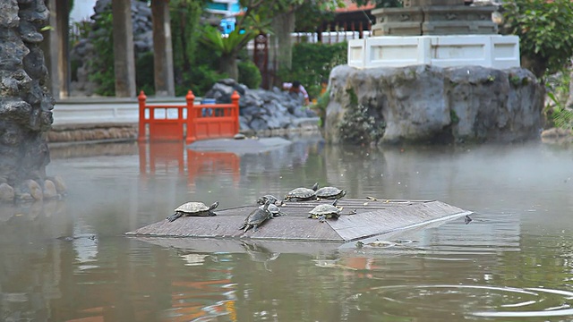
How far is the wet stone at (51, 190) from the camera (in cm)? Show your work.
Edge pixels: (48, 179), (48, 199)
Actual size ≈ 26.4 cm
Apparent size = 199 - 179 = 20 px
Focal length ≈ 1040 px
Distance = focal length · actual size / apparent size = 1040 · 26.4 / 20 = 1372.8 cm
